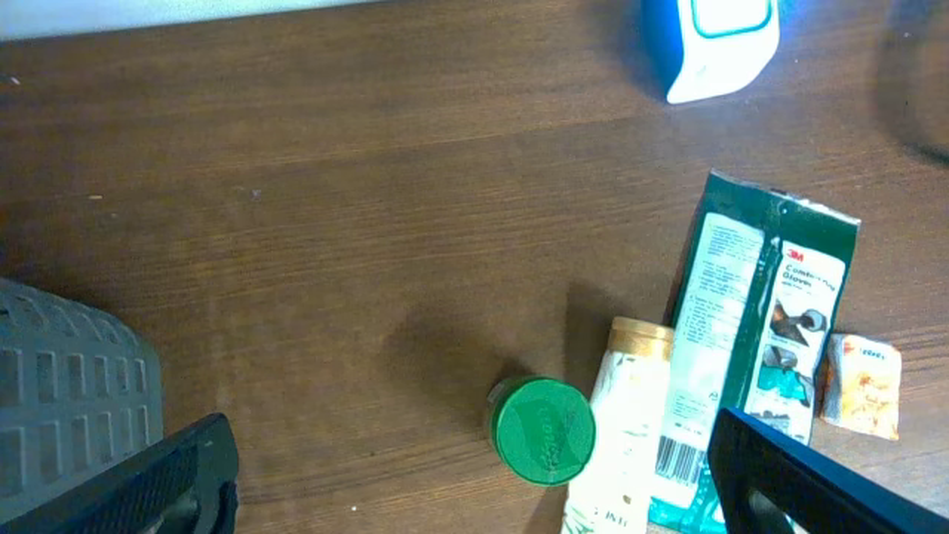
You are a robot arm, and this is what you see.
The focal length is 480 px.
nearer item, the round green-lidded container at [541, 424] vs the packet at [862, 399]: round green-lidded container
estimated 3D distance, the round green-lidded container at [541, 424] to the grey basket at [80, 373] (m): 0.265
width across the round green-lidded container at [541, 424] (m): 0.069
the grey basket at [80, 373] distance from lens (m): 0.258
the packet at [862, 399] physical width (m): 0.057
